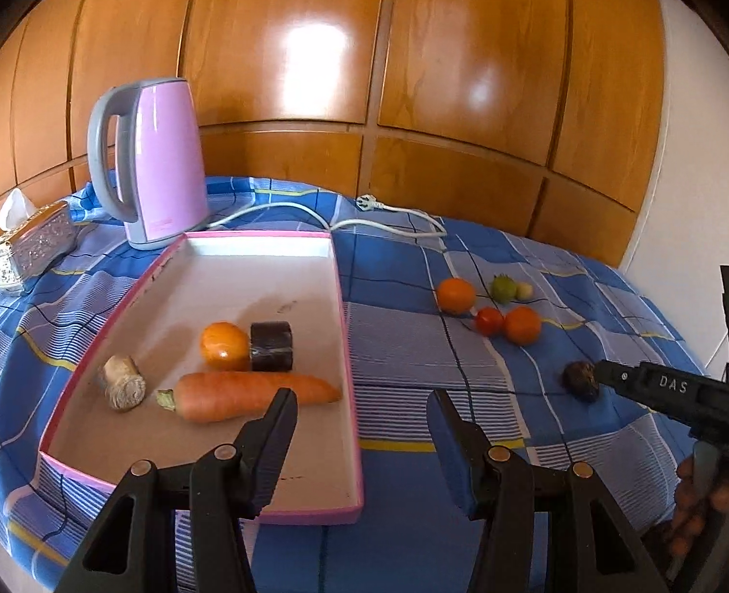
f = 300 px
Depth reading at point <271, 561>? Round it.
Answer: 4 inches
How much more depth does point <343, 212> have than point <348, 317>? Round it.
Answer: 8 inches
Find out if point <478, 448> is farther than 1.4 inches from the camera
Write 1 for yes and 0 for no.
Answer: 1
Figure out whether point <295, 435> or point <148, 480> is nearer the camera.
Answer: point <148, 480>
